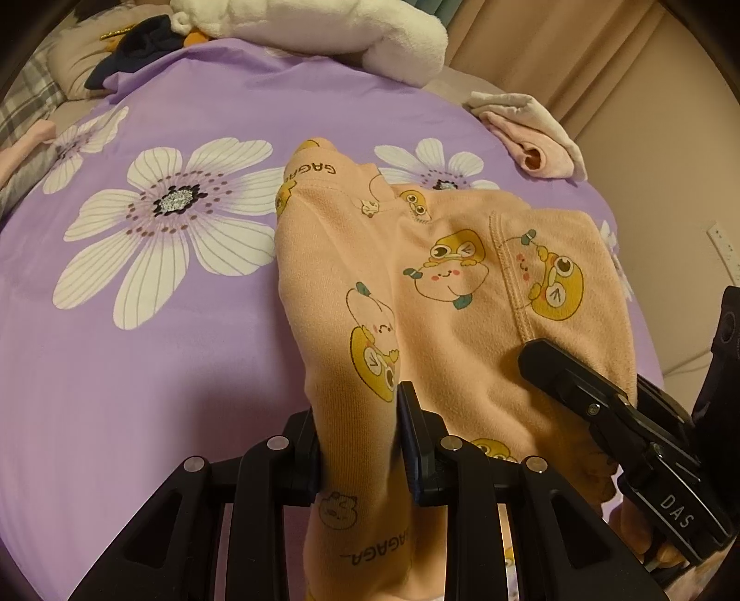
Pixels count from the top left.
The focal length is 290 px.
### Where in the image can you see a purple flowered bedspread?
x=138, y=347

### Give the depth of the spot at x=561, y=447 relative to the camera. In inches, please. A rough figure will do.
4 inches.

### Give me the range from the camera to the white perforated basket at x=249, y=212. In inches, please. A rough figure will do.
There isn't a white perforated basket in this view.

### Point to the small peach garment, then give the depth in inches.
x=444, y=296, 5 inches

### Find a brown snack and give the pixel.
I don't see a brown snack.

